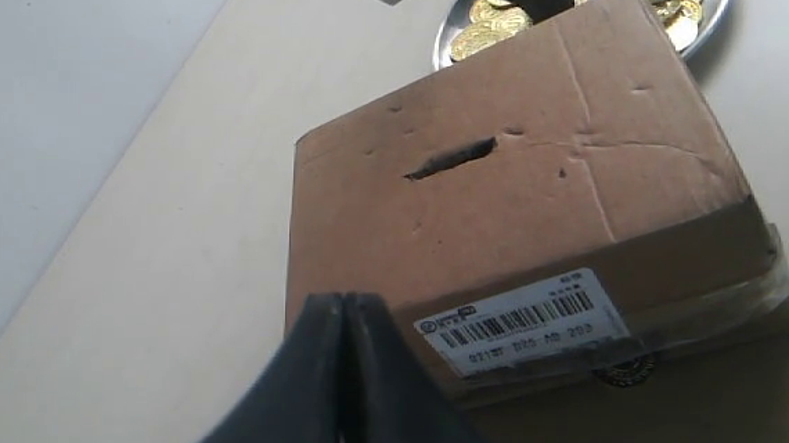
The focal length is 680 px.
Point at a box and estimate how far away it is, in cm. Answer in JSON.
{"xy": [544, 205], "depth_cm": 27.1}
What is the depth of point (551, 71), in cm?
31.4
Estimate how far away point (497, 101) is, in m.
0.320
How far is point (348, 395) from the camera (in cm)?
9.7
